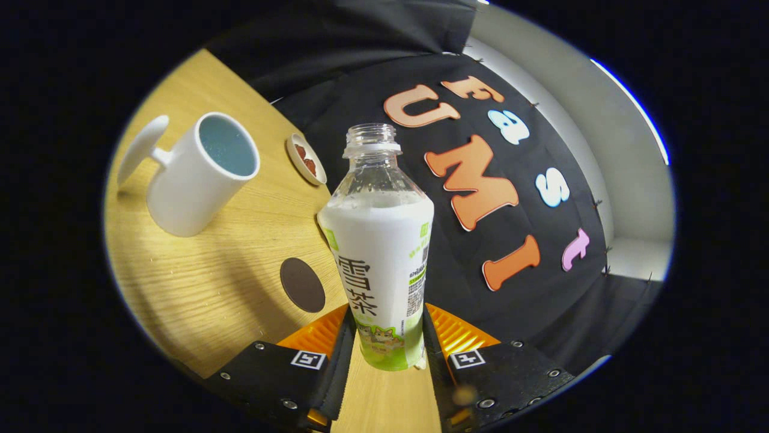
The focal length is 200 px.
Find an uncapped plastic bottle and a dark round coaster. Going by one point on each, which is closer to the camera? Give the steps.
Uncapped plastic bottle: at (379, 252), depth ≈ 8.1 cm
Dark round coaster: at (302, 284), depth ≈ 26.3 cm
Comparison: 8.1 < 26.3
Answer: uncapped plastic bottle
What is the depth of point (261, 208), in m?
0.279
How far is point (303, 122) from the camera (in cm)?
72.1
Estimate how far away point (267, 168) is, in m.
0.351
